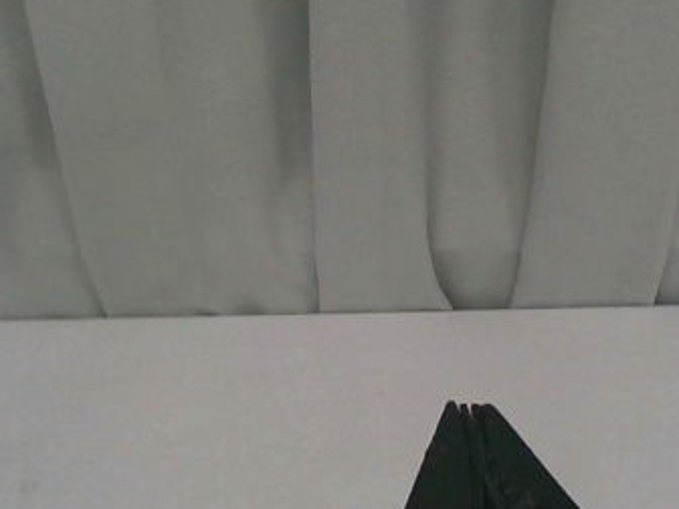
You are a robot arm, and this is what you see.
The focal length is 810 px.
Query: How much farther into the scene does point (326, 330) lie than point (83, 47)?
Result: 12.7 centimeters
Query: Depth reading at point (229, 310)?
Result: 55.8 centimeters
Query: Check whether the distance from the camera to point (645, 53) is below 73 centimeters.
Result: yes
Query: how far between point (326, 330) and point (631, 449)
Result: 20.8 centimeters
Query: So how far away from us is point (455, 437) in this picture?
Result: 9.0 centimeters
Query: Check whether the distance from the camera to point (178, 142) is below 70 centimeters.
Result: yes
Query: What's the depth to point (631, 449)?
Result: 44.4 centimeters
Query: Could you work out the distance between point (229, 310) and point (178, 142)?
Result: 14.2 centimeters
